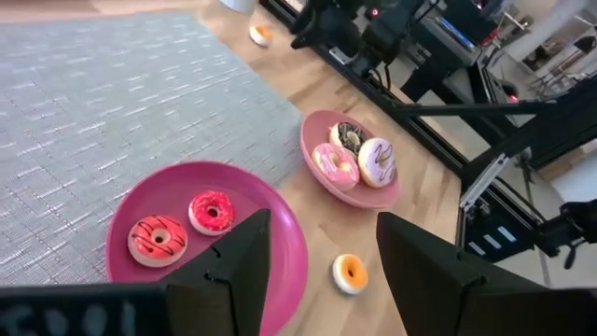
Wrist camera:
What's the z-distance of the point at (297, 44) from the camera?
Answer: 495 mm.
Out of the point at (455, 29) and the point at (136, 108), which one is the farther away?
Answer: The point at (455, 29).
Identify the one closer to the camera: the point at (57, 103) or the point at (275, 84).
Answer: The point at (57, 103).
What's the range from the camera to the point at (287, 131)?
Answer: 525 mm.
